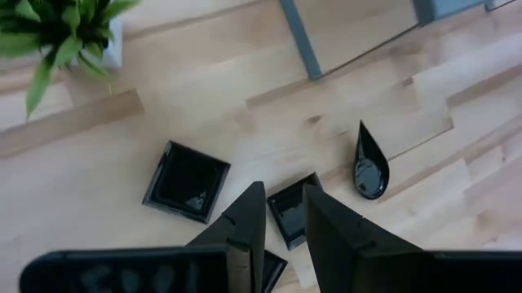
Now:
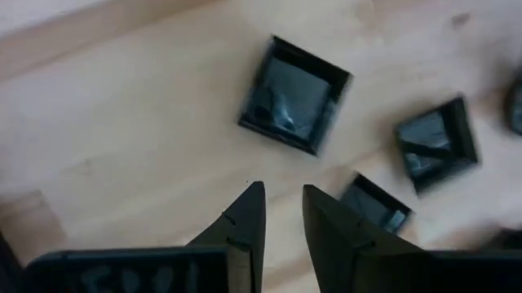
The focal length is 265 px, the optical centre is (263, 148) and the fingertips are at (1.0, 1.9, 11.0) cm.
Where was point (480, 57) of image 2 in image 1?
[331, 144]
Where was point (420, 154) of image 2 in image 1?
[290, 217]
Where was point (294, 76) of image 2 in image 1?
[188, 166]
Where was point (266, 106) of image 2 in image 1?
[167, 189]
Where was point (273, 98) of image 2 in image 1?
[172, 183]
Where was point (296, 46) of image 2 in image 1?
[186, 147]
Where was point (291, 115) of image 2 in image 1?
[187, 194]
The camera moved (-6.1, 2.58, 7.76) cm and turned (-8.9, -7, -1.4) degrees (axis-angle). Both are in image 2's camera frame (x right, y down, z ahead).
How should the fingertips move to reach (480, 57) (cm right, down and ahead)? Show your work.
Match in image 1: (331, 144)
Lens distortion: small
With the camera's turn undone = (331, 144) rotated by (8.9, 7, 1.4) degrees = (369, 104)
Parallax in x = 369 − 480 = -111 px
Pixels from centre = 369 − 263 = 106 px
Depth = (focal length × move right − pixels from centre × move ahead) ÷ parallax = (265 × (-6.1) − 106 × 7.76) ÷ (-111) = (-1616.5 − 822.56) ÷ (-111) = -2439.06 ÷ (-111) = 22.0 cm
Right of the camera ≈ 18.3 cm
Down from the camera ≈ -7.7 cm
From the fingertips = (right, down, depth) − fingertips = (18.3, -7.7, 22.0) − (1.0, 1.9, 11.0) = (17.3, -9.6, 11.0) cm
Between the fingers? no
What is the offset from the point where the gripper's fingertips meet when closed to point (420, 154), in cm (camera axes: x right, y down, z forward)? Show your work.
Match in image 1: (290, 217)
Lens distortion: small
With the camera's turn undone = (290, 217) rotated by (8.9, 7, 1.4) degrees = (321, 176)
Parallax in x = 321 − 420 = -99 px
Pixels from centre = 321 − 263 = 58 px
Depth = (focal length × move right − pixels from centre × move ahead) ÷ parallax = (265 × (-6.1) − 58 × 7.76) ÷ (-99) = (-1616.5 − 450.08) ÷ (-99) = -2066.58 ÷ (-99) = 20.9 cm
Right of the camera = (x − centre x) × depth ÷ focal length = (420 − 263) × 20.9 ÷ 265 = 12.4 cm
Down from the camera = (y − centre y) × depth ÷ focal length = (154 − 148) × 20.9 ÷ 265 = 0.5 cm
From the fingertips = (right, down, depth) − fingertips = (12.4, 0.5, 20.9) − (1.0, 1.9, 11.0) = (11.4, -1.4, 9.9) cm
Between the fingers? no
